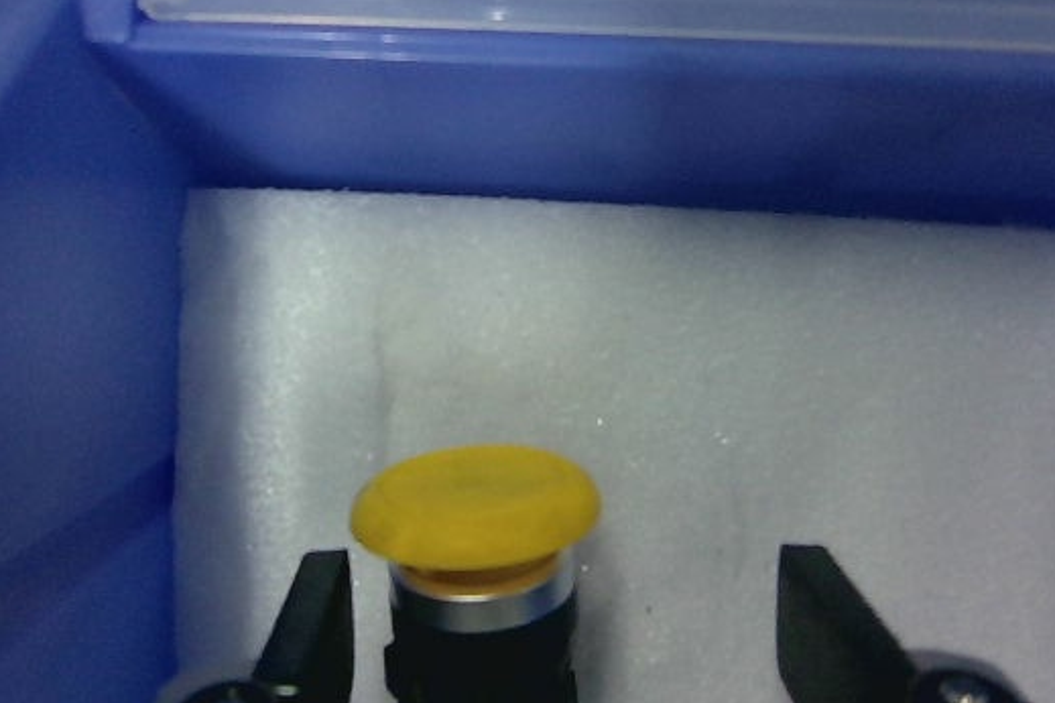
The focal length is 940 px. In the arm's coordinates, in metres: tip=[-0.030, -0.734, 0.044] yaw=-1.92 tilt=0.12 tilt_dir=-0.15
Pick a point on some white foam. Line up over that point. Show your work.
White foam: pixel (885, 393)
Where the gripper would land: (560, 593)
Error right in the picture ≈ 0.060 m
Error up in the picture ≈ 0.031 m
Picture right, in the arm's axes = (cos(yaw), sin(yaw)) = (cos(-1.92), sin(-1.92)) = (-0.342, -0.940)
Picture up, in the arm's axes = (-sin(yaw), cos(yaw)) = (0.940, -0.342)
Move = error right × picture right + error up × picture up = 0.060 × (-0.342, -0.940) + 0.031 × (0.940, -0.342) = (0.009, -0.067) m
Goal = tip + move = (-0.030, -0.734) + (0.009, -0.067) = (-0.021, -0.801) m
Length of the move = √(0.009² + (-0.067)²) = 0.068 m
Lined up before the move (within 0.02 m)? 0.068 ≥ 0.02, so no
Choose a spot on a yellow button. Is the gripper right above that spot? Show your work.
Yellow button: pixel (478, 506)
Where the gripper would land: (560, 593)
Error right in the picture ≈ -0.013 m
Error up in the picture ≈ 0.021 m
Picture right, in the arm's axes = (cos(yaw), sin(yaw)) = (cos(-1.92), sin(-1.92)) = (-0.342, -0.940)
Picture up, in the arm's axes = (-sin(yaw), cos(yaw)) = (0.940, -0.342)
Move = error right × picture right + error up × picture up = -0.013 × (-0.342, -0.940) + 0.021 × (0.940, -0.342) = (0.024, 0.005) m
Goal = tip + move = (-0.030, -0.734) + (0.024, 0.005) = (-0.006, -0.729) m
Length of the move = √(0.024² + 0.005²) = 0.025 m
Lined up (within 0.02 m)? 0.025 ≥ 0.02, so no
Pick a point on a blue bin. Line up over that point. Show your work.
Blue bin: pixel (777, 57)
Where the gripper would land: (560, 593)
Error right in the picture ≈ 0.032 m
Error up in the picture ≈ 0.085 m
Picture right, in the arm's axes = (cos(yaw), sin(yaw)) = (cos(-1.92), sin(-1.92)) = (-0.342, -0.940)
Picture up, in the arm's axes = (-sin(yaw), cos(yaw)) = (0.940, -0.342)
Move = error right × picture right + error up × picture up = 0.032 × (-0.342, -0.940) + 0.085 × (0.940, -0.342) = (0.069, -0.059) m
Goal = tip + move = (-0.030, -0.734) + (0.069, -0.059) = (0.039, -0.793) m
Length of the move = √(0.069² + (-0.059)²) = 0.091 m
Lined up before the move (within 0.02 m)? 0.091 ≥ 0.02, so no
